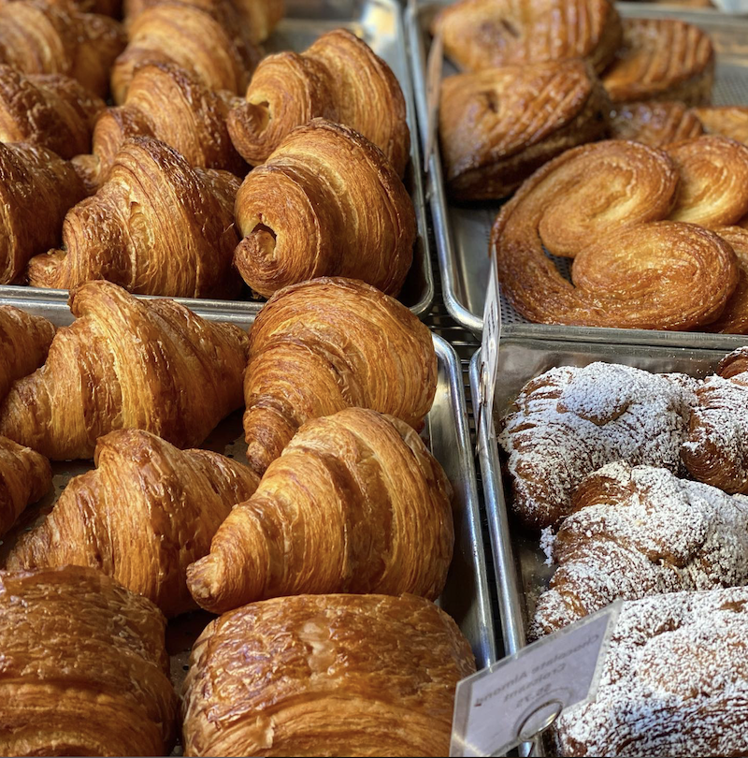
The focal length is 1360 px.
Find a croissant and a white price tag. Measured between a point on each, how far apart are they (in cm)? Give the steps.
Croissant: pixel (325, 677), depth ≈ 48.4 cm
White price tag: pixel (530, 687), depth ≈ 46.7 cm
Offset in the image plane ≈ 7.1 cm
Depth offset = 48.4 − 46.7 = 1.7 cm
Distance = √(offset in the image plane² + depth offset²) = √(7.1² + 1.7²) = 7.3 cm
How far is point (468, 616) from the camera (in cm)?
56.7
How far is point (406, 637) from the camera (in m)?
0.504
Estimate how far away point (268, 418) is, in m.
0.595
